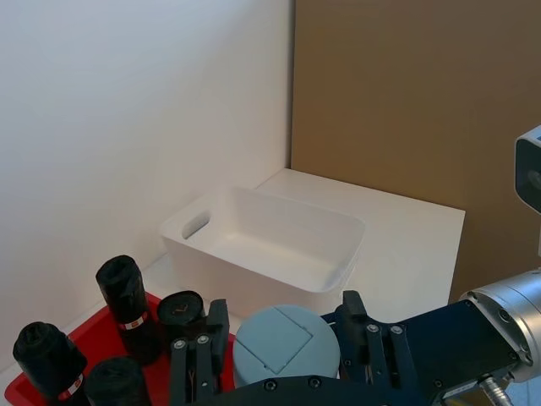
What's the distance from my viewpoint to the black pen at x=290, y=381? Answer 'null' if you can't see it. null
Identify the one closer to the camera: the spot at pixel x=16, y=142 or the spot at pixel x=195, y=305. the spot at pixel x=195, y=305
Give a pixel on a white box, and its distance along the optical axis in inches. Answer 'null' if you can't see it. x=254, y=283, 17.7in
